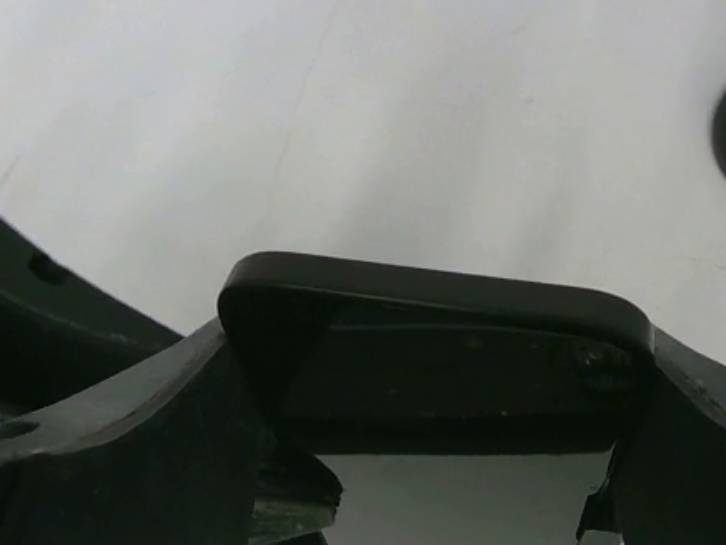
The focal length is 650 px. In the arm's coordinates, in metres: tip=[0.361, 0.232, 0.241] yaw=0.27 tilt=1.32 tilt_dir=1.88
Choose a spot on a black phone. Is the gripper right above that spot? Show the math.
Black phone: pixel (437, 364)
Where the gripper would land: (509, 438)
Error right in the image: about 0.006 m, ignoring height (the point only appears left of the landing spot because of the viewpoint)
Error up in the image: about -0.020 m, ignoring height (the point only appears above the landing spot because of the viewpoint)
Image right, in the arm's axes = (cos(yaw), sin(yaw)) = (cos(0.27), sin(0.27)) = (0.964, 0.267)
Image up, in the arm's axes = (-sin(yaw), cos(yaw)) = (-0.267, 0.964)
Move = error right * image right + error up * image up = 0.006 * (0.964, 0.267) + (-0.020) * (-0.267, 0.964) = (0.011, -0.018) m
Target = tip + move = (0.361, 0.232) + (0.011, -0.018) = (0.372, 0.214) m
Length of the move = sqrt(0.011^2 + (-0.018)^2) = 0.021 m
Lined up (within 0.02 m)? 0.021 >= 0.02, so no
